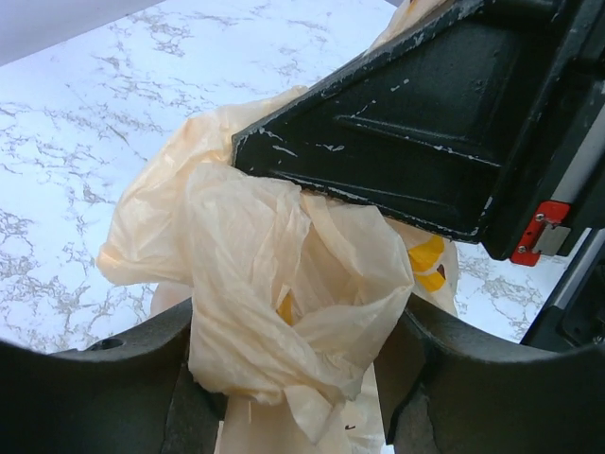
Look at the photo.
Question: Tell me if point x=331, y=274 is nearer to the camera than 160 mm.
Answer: Yep.

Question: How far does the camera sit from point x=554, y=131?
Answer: Roughly 89 mm.

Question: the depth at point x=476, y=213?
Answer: Roughly 108 mm.

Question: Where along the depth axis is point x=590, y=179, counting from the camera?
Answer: Roughly 90 mm.

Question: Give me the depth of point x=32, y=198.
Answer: Roughly 400 mm.

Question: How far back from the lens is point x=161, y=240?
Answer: Roughly 102 mm.

